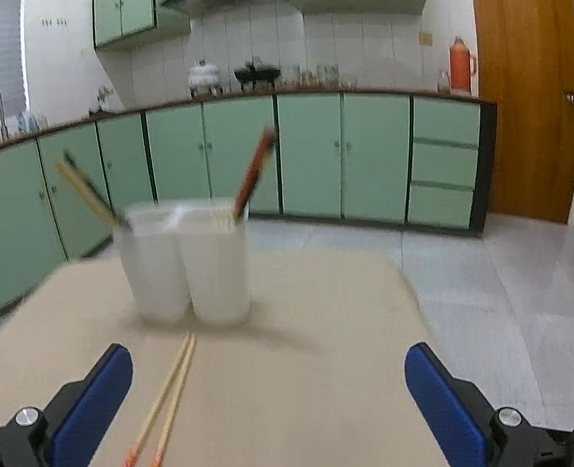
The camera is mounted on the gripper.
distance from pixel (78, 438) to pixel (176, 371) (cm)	25.8
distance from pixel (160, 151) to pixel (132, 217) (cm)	192.2
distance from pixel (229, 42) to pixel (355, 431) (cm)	256.4
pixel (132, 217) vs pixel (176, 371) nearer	pixel (176, 371)
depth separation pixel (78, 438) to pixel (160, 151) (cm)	203.8
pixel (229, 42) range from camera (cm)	218.3
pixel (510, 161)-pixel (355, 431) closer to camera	pixel (355, 431)
